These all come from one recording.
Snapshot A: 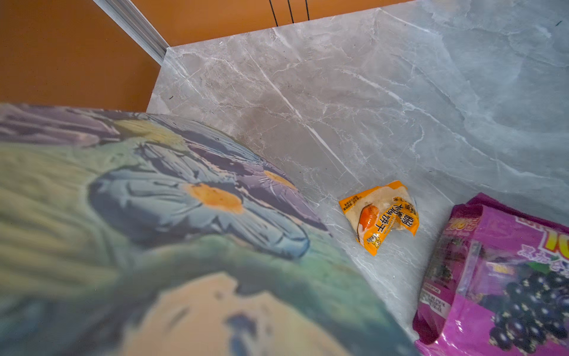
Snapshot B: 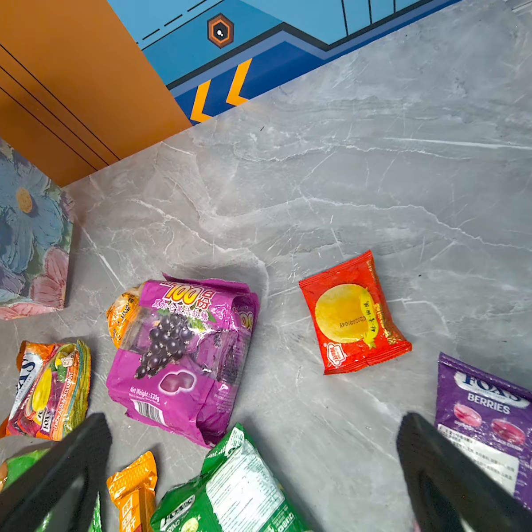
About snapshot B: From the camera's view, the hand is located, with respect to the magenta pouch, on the right.
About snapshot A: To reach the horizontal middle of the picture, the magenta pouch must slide left.
